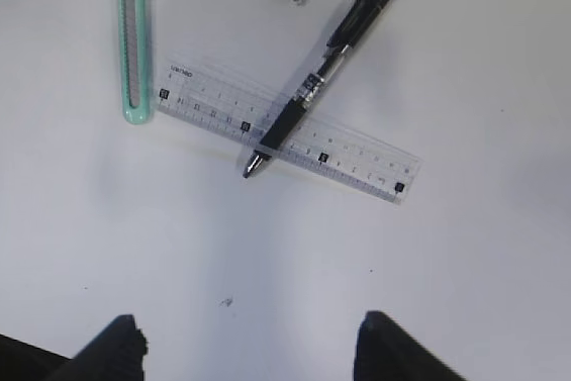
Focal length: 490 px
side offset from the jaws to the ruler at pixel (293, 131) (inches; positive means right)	1.3
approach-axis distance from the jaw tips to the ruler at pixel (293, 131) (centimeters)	19.3
